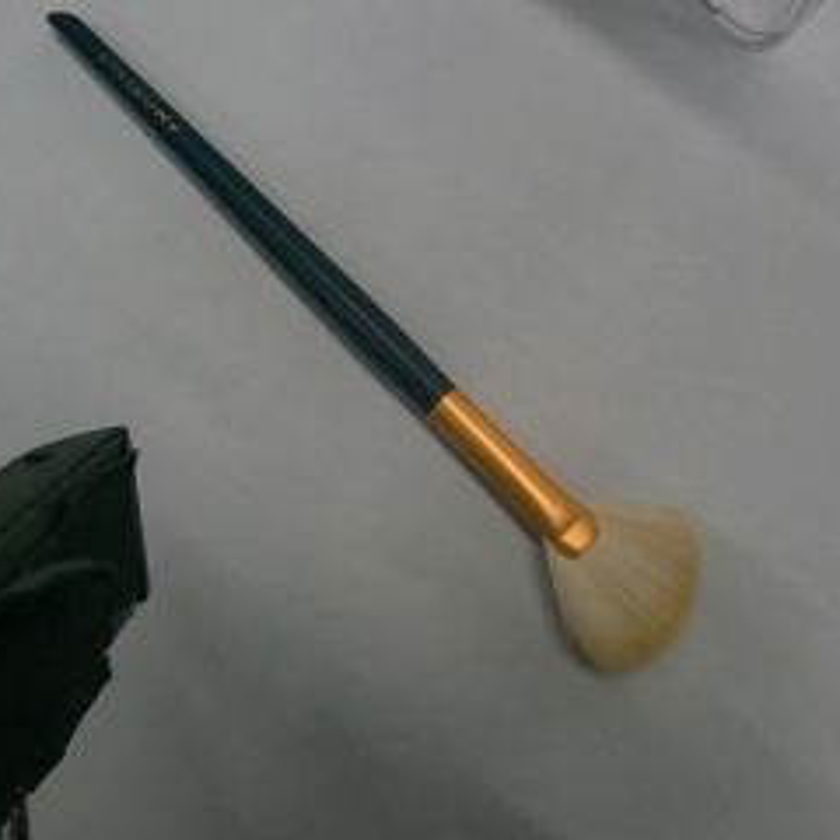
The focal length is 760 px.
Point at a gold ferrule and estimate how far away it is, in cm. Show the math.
Position in the image: (558, 516)
Endpoints: (441, 401), (587, 547)
Size in the image = sqrt((587 - 441)^2 + (547 - 401)^2) = 206 px
Real size ≈ 3.5 cm
Depth = focal length * real size / size in the image = 760 * 3.5 / 206 = 12.9 cm
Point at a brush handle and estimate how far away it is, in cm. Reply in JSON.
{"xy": [295, 253], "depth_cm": 14.1}
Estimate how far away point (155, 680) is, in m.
0.132
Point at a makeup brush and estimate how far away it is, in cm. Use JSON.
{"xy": [617, 547], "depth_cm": 12.9}
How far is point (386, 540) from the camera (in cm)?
13.5
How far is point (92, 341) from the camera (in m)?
0.142
